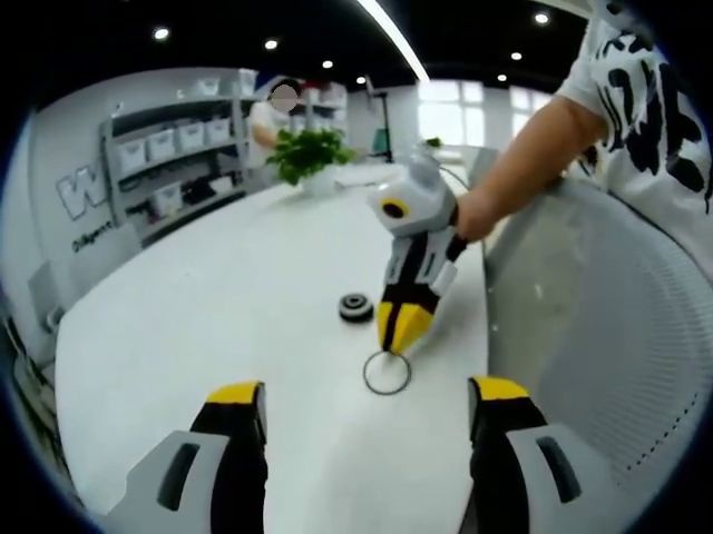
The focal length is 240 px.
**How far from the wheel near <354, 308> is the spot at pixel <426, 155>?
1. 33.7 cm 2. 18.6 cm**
2.

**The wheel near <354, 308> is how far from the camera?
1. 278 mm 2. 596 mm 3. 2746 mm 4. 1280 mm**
1.

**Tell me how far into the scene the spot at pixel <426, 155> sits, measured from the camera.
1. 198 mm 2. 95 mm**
1.

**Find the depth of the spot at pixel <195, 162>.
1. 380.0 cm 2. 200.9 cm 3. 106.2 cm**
2.

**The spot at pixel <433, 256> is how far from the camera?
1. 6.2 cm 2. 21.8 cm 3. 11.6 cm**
2.

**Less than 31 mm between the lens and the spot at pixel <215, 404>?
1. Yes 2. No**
2.

